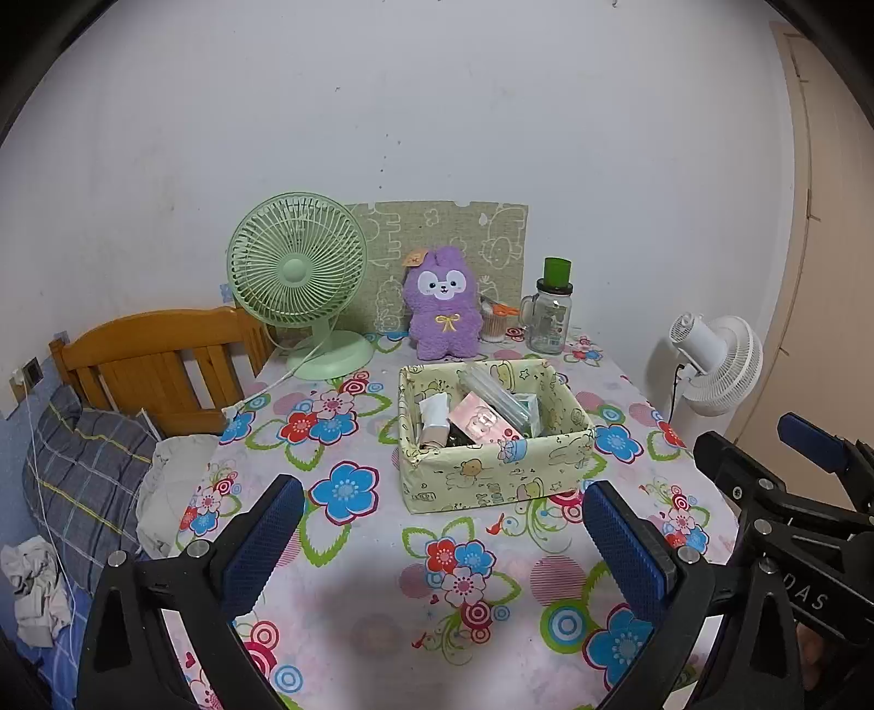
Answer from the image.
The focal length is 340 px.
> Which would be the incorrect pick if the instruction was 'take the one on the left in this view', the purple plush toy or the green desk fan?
the purple plush toy
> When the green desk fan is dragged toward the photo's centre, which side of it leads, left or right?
right
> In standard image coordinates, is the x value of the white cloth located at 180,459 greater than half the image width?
no
